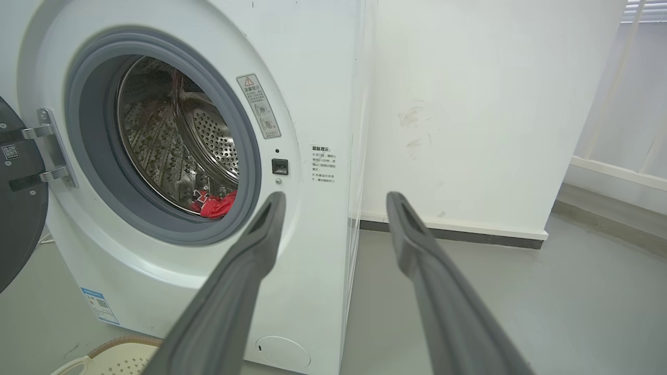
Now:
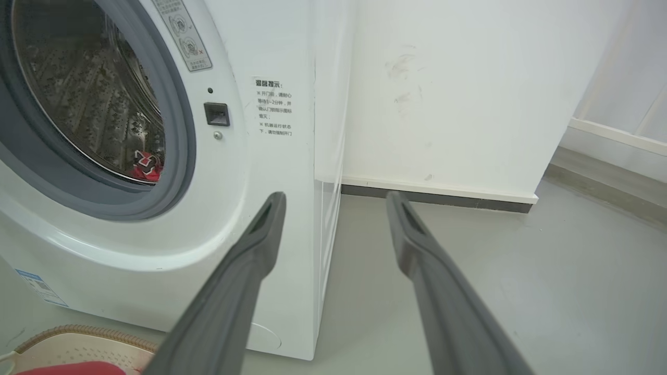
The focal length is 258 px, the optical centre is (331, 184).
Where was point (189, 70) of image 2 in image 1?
[264, 137]
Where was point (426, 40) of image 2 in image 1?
[433, 96]
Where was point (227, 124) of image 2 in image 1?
[286, 173]
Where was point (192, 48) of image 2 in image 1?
[268, 124]
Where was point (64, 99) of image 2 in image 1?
[136, 146]
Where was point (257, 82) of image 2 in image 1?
[313, 148]
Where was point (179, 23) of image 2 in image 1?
[261, 108]
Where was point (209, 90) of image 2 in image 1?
[276, 151]
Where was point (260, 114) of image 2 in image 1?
[313, 168]
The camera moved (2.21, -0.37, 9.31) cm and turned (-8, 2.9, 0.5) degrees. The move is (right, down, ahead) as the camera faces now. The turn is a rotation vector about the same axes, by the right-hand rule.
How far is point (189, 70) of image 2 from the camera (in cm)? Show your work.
In image 1: (264, 137)
Lens distortion: small
Without the rotation = (264, 137) rotated by (8, -2.9, -0.5) degrees = (247, 98)
Disparity in x = 247 - 189 = 58 px
Pixels from centre = 247 - 331 = -84 px
Depth = (focal length · move right - pixels from centre · move ahead) / disparity = (258 · 2.21 - (-84) · 9.31) / 58 = (570.18 - (-782.04)) / 58 = 1352.22 / 58 = 23.3 cm
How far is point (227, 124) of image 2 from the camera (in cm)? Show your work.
In image 1: (286, 173)
Lens distortion: small
Without the rotation = (286, 173) rotated by (8, -2.9, -0.5) degrees = (271, 137)
Disparity in x = 271 - 227 = 44 px
Pixels from centre = 271 - 331 = -60 px
Depth = (focal length · move right - pixels from centre · move ahead) / disparity = (258 · 2.21 - (-60) · 9.31) / 44 = (570.18 - (-558.6)) / 44 = 1128.78 / 44 = 25.7 cm
